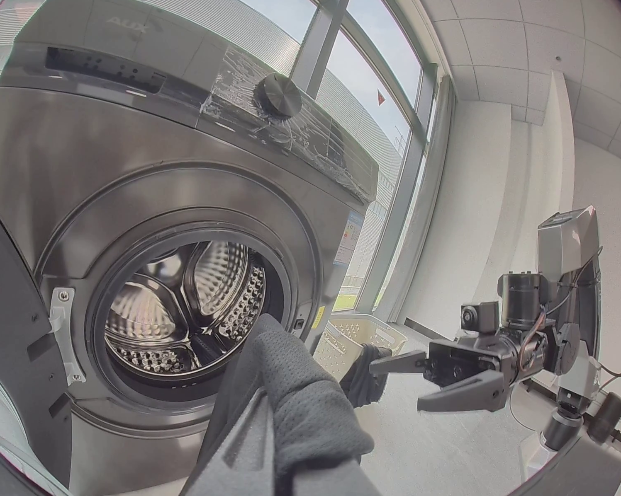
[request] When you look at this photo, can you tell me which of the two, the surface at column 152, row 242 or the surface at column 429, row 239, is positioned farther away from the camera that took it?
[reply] surface at column 429, row 239
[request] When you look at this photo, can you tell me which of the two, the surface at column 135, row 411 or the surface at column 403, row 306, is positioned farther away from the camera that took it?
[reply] surface at column 403, row 306
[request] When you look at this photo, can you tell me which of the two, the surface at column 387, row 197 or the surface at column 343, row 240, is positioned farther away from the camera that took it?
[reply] surface at column 387, row 197
